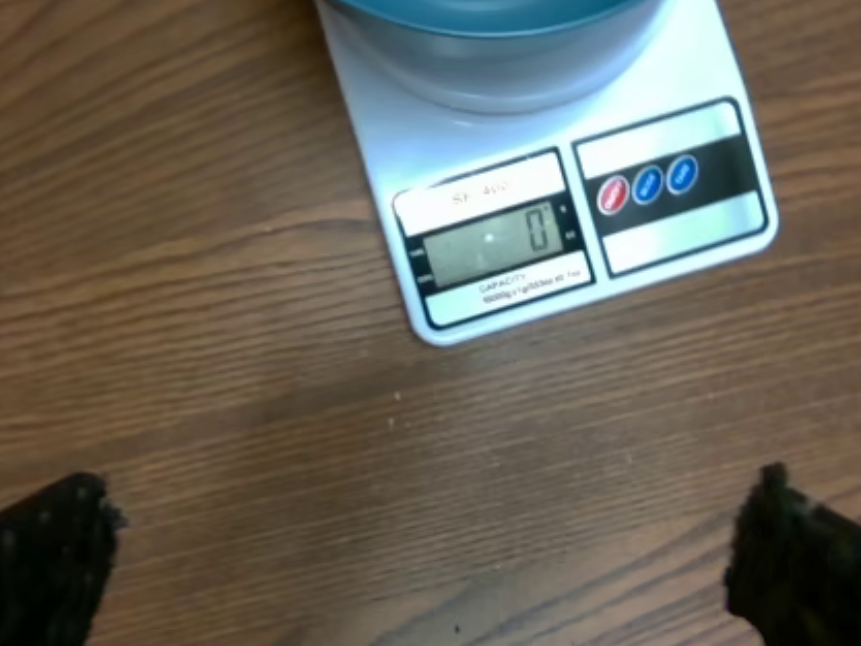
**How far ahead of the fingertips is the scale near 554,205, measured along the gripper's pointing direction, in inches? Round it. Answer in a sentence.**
The axial distance from the jaws to the scale near 554,205 is 7 in.

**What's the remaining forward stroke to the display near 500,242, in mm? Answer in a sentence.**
The fingertips would come level with the display near 500,242 after a forward move of 170 mm.

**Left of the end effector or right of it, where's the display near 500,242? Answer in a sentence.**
Horizontally, the display near 500,242 is offset from the gripper to the right.

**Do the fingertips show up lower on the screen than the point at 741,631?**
No.

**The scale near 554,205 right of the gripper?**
Yes

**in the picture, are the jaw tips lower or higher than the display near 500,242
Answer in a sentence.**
The jaw tips are lower in the picture.

